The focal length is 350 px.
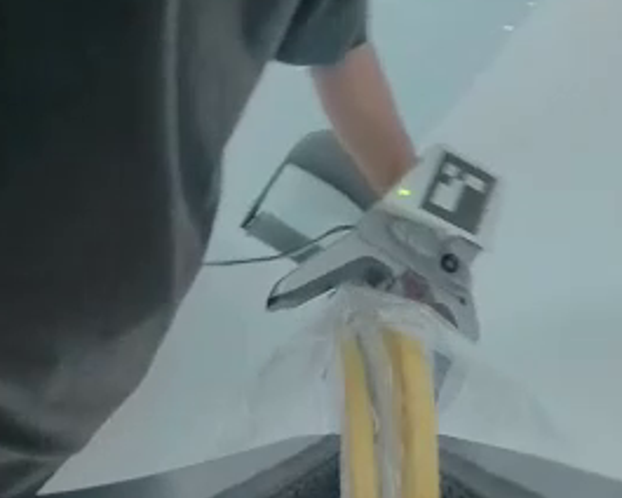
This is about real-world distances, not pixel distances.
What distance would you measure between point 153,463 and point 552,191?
2.688 ft

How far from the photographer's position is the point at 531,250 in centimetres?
64.0

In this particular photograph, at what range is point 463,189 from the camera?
247 mm

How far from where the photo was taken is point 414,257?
25.8cm

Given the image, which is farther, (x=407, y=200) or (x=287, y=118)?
(x=287, y=118)

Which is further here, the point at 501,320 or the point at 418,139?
the point at 418,139

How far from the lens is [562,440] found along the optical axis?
1.336 feet

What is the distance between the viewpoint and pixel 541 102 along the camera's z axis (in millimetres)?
768

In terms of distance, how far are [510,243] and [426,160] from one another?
0.582 m

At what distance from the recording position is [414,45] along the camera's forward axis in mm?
1082

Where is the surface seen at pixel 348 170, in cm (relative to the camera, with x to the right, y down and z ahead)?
(12.4, -27.1, 120.1)

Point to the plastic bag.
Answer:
(475,379)

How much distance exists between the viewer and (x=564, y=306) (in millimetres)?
518

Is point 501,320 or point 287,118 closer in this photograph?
point 501,320

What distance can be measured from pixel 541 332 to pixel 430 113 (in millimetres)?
891

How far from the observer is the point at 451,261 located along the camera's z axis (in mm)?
249

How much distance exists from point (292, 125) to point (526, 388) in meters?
1.081

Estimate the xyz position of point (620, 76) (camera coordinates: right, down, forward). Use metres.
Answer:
(0.643, -0.385, 0.538)
